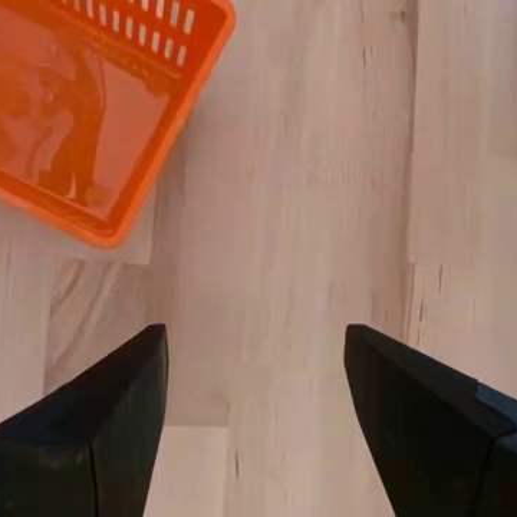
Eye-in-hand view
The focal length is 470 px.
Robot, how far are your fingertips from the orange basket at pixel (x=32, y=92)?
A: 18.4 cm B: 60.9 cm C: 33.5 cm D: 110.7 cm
A
